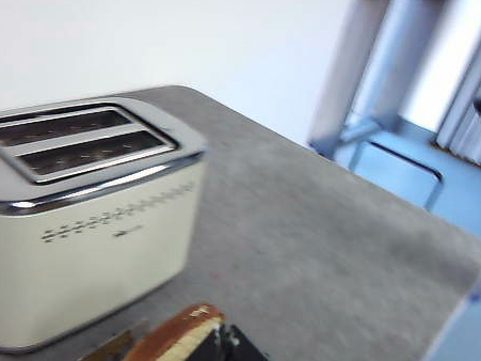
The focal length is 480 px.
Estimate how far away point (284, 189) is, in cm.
85.4
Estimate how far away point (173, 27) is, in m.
1.08
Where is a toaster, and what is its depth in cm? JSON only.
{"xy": [62, 205], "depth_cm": 38.0}
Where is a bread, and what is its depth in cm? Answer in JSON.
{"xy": [164, 349], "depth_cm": 33.6}
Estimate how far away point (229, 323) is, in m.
0.56
